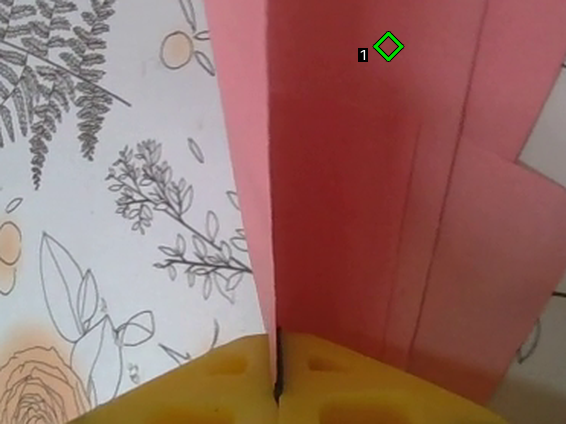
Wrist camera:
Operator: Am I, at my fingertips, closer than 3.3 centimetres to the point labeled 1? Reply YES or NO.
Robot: NO
